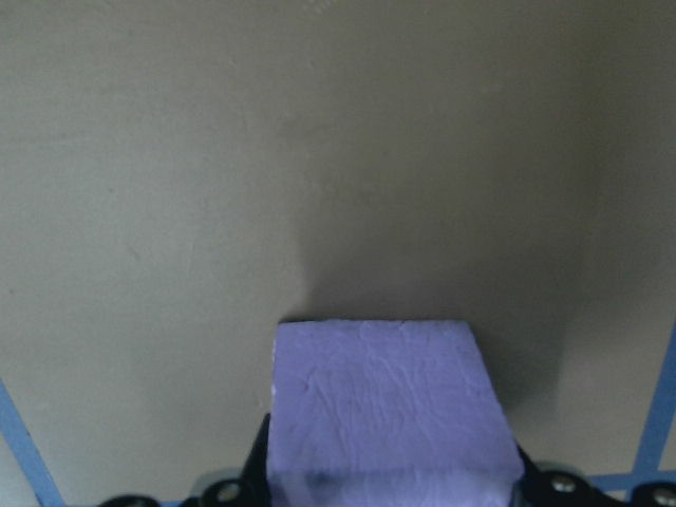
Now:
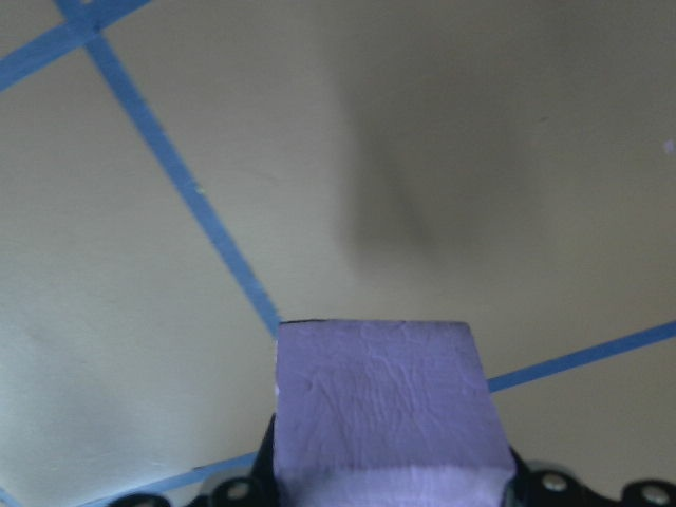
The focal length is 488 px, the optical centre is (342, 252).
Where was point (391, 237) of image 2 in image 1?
out of view
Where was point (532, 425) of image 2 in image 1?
out of view
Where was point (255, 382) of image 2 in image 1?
out of view
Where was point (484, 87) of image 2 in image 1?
out of view
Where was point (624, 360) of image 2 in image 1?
out of view
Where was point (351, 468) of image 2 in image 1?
moved
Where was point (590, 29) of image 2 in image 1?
out of view
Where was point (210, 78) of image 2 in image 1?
out of view
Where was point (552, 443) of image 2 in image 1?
out of view
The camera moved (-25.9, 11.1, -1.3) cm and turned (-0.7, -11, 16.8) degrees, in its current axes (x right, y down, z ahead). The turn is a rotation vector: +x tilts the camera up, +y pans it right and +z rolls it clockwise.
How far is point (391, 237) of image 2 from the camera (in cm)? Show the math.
In image 1: out of view, so can't triangulate
Depth ≈ 22.8 cm
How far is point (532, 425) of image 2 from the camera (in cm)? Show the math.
In image 1: out of view, so can't triangulate
Depth ≈ 28.2 cm
